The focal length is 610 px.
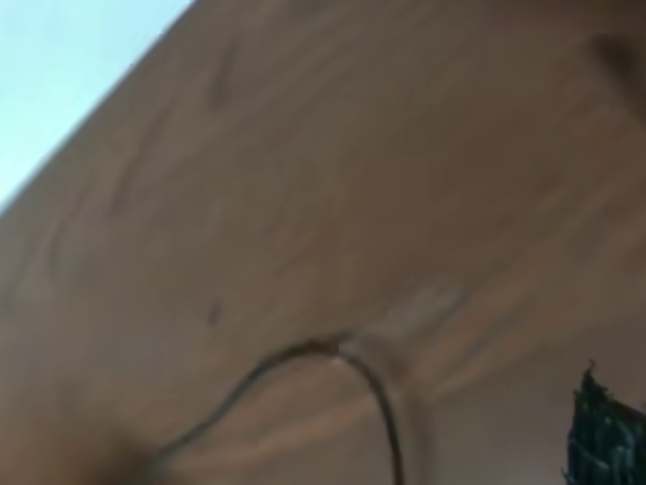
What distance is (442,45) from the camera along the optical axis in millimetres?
360

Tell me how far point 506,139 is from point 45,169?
444 millimetres

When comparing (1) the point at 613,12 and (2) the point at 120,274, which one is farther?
(2) the point at 120,274

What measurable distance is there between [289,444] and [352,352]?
7.5cm

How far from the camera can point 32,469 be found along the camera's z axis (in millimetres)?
531

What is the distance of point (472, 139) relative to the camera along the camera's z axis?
34.4cm

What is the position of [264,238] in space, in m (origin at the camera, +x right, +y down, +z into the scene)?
(-0.041, -0.003, 0.415)

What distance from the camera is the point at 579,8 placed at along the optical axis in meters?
0.322

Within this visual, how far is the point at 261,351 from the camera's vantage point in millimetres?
403

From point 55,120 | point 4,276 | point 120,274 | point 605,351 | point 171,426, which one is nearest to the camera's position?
point 605,351

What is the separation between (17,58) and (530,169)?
1.277 ft

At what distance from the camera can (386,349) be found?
35.6cm

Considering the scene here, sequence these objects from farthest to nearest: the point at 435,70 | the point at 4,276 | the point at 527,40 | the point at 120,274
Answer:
1. the point at 4,276
2. the point at 120,274
3. the point at 435,70
4. the point at 527,40

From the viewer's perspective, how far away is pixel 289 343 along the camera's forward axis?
39.2 cm

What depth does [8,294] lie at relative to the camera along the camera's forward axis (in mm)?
590

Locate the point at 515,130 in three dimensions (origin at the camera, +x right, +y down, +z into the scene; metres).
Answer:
(0.099, -0.059, 0.332)

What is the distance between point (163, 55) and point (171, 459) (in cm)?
32.4

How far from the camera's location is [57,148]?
567 mm

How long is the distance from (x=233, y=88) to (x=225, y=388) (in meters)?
0.218

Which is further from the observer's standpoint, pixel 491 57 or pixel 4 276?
pixel 4 276

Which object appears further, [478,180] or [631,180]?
[478,180]

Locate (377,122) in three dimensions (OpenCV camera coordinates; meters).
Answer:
(0.032, -0.073, 0.378)

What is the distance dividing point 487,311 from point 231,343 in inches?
6.99
